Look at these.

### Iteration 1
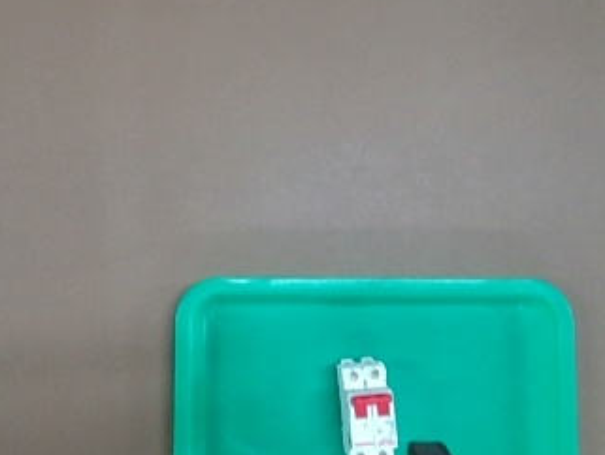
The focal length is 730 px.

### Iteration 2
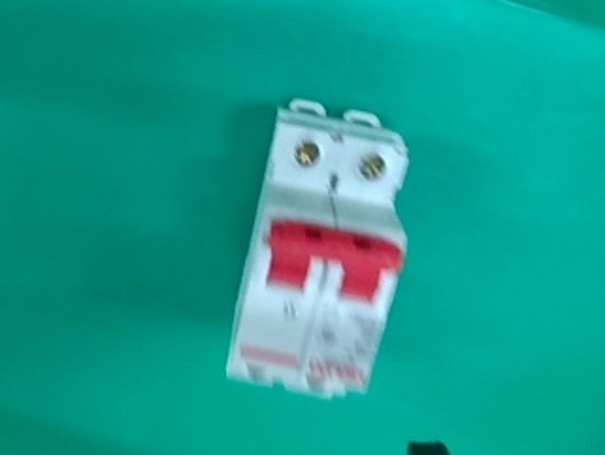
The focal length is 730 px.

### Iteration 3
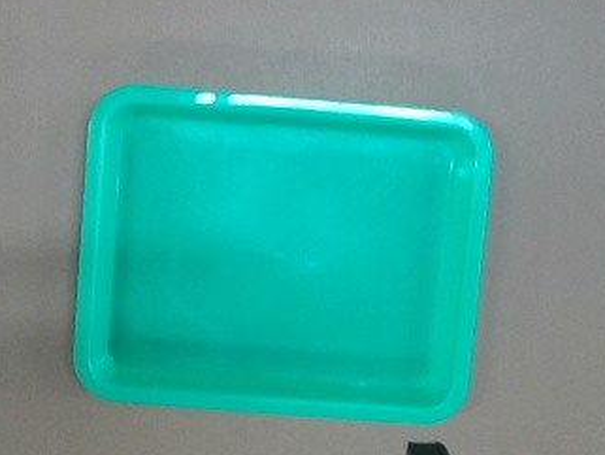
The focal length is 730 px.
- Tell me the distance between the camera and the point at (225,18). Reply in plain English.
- 604 mm, roughly.
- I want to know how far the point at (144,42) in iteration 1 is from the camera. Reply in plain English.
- I'd say 643 mm.
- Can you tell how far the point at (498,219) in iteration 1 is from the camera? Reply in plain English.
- The point at (498,219) in iteration 1 sits about 657 mm away.
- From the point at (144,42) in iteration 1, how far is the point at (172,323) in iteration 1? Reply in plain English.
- I'd say 253 mm.
